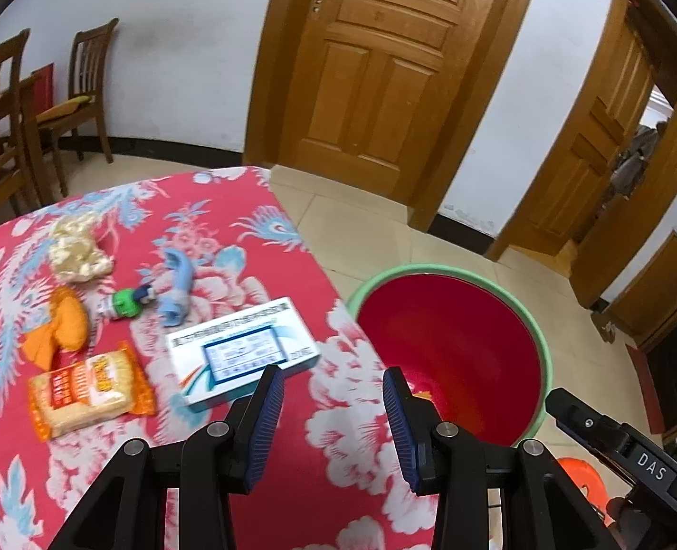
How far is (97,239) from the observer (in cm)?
22.0

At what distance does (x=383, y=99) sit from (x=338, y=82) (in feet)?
0.757

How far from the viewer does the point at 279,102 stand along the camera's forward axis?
1241 mm

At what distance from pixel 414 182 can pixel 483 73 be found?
71.3cm

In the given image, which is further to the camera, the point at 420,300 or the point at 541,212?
the point at 541,212

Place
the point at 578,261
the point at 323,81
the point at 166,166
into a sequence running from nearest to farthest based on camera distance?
the point at 323,81 → the point at 166,166 → the point at 578,261

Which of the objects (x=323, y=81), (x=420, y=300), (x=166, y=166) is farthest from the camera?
(x=166, y=166)

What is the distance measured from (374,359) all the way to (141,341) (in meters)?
0.172

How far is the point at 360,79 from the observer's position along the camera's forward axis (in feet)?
3.843

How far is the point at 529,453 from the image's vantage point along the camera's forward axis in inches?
2.28

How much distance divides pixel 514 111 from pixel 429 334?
110.8cm

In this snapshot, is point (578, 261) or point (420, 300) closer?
point (420, 300)

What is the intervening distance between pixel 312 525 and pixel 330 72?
1.535 m

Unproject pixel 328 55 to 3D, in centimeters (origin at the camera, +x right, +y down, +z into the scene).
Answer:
(-4.2, -104.7, 111.0)

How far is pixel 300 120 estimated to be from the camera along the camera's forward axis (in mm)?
1362

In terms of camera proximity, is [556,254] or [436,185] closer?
[436,185]

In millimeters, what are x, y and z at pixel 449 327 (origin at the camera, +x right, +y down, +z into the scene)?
(159, 73, 394)

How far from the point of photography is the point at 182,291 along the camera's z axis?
19.0 cm

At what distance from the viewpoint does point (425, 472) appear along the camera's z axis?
62mm

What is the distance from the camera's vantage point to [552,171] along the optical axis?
1.033 meters

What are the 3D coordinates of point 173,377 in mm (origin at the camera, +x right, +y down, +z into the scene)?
(-107, 64, 160)

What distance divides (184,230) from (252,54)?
1.195m

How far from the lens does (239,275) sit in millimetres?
235
